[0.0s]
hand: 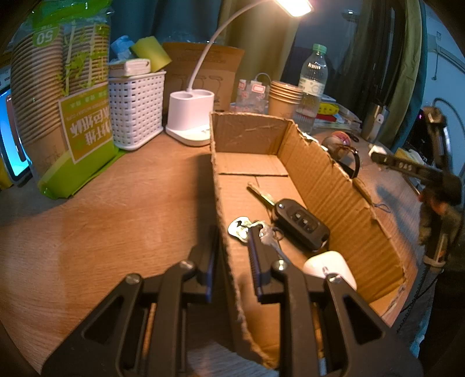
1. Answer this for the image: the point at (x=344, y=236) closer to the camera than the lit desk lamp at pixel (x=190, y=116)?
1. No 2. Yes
2
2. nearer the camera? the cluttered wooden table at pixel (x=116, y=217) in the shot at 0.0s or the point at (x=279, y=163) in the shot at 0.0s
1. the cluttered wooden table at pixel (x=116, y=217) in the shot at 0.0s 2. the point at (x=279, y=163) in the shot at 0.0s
1
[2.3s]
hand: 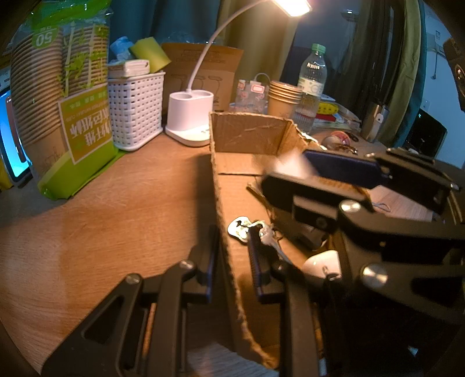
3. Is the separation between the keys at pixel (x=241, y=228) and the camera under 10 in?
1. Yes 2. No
1
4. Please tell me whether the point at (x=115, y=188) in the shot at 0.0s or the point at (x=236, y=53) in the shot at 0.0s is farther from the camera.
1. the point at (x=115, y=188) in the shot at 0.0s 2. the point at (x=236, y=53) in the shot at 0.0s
2
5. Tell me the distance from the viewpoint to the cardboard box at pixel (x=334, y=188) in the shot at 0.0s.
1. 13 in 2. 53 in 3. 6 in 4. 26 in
3
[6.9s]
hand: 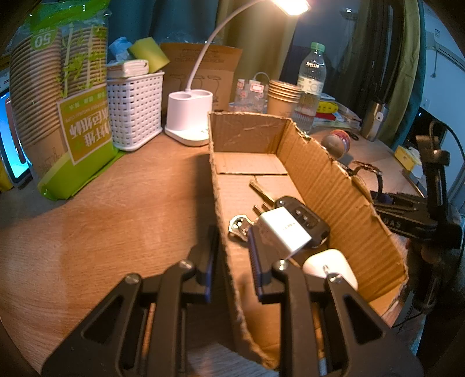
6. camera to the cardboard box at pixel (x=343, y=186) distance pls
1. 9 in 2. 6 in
2
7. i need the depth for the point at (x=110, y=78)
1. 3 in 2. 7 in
2
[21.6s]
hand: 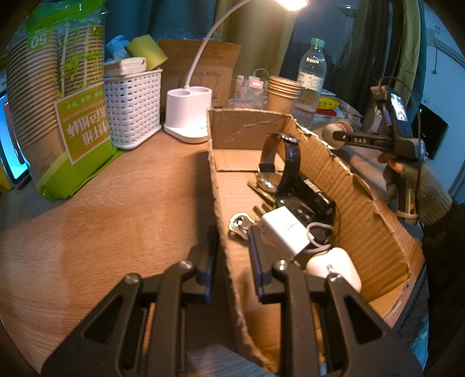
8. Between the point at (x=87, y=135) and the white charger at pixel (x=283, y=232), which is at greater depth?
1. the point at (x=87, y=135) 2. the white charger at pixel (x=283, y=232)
1
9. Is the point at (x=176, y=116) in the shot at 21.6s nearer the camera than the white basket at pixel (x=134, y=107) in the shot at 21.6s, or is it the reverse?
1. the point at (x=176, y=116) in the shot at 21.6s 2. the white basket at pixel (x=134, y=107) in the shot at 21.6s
2
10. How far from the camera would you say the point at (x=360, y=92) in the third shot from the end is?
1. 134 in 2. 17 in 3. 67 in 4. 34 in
4
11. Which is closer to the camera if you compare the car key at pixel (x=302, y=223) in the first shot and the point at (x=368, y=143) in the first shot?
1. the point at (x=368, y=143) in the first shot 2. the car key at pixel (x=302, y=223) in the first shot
2
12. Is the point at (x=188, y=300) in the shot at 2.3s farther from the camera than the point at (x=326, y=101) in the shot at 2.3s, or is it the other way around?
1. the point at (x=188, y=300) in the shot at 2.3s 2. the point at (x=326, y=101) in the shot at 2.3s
2
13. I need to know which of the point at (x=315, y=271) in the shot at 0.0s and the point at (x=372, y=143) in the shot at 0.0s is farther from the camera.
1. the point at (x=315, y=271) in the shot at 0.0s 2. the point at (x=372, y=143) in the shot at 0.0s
2
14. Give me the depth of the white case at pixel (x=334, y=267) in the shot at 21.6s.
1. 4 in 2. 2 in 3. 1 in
1
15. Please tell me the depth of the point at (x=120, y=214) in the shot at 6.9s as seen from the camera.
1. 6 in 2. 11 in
1
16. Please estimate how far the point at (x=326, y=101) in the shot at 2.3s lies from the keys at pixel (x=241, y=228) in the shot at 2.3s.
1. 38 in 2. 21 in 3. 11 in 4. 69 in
2
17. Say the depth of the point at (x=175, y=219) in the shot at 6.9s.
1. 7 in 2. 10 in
1
